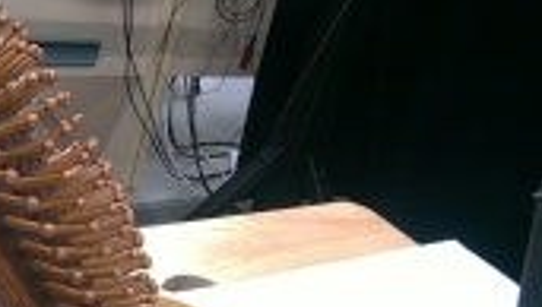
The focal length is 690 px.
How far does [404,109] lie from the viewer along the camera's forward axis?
62.47 inches

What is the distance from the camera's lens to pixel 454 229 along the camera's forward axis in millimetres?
1541

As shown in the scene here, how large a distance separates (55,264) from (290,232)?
0.435m

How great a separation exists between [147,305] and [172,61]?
1497mm

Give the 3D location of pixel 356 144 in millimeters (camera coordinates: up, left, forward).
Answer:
(20, -177, 1595)

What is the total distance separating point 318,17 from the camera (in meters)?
1.443

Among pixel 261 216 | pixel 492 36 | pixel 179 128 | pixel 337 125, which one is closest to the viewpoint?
pixel 261 216

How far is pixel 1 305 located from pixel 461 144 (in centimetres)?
144.6

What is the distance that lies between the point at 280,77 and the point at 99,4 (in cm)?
41.7

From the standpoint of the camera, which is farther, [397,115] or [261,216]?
[397,115]

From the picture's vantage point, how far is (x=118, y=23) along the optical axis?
4.930 ft

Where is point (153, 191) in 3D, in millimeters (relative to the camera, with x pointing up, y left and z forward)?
(-99, 310, 1779)

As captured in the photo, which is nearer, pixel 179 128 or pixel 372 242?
pixel 372 242

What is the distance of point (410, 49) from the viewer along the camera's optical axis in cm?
151.0

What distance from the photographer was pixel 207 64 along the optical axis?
1.709 metres

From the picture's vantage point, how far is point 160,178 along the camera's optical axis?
184.0 cm

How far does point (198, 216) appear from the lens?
1.536m

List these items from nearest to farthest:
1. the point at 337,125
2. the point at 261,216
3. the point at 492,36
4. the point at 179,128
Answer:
1. the point at 261,216
2. the point at 492,36
3. the point at 337,125
4. the point at 179,128

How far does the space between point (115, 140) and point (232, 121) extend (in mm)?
468

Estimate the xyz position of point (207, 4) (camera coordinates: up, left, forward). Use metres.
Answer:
(0.347, 0.154, 1.617)

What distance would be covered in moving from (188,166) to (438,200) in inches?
26.57

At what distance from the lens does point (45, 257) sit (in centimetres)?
14.8
